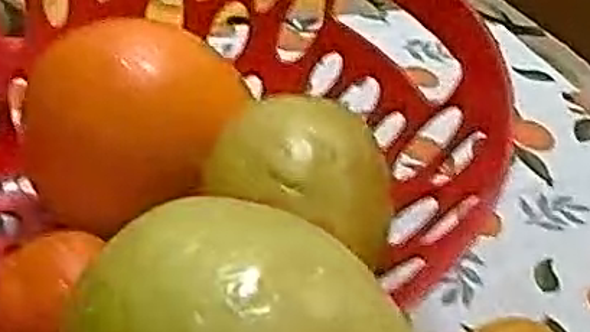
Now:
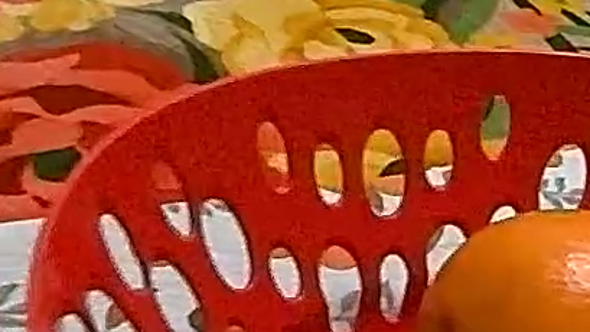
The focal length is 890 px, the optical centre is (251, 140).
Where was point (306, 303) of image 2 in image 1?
out of view
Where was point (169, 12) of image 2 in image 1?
out of view
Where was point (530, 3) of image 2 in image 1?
out of view
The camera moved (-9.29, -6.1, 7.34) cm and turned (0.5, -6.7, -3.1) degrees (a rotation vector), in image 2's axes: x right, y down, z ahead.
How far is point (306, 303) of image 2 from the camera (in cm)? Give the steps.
In image 1: out of view, so can't triangulate
Estimated depth ≈ 26.0 cm
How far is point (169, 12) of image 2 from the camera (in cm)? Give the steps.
In image 1: out of view, so can't triangulate
Estimated depth ≈ 104.9 cm
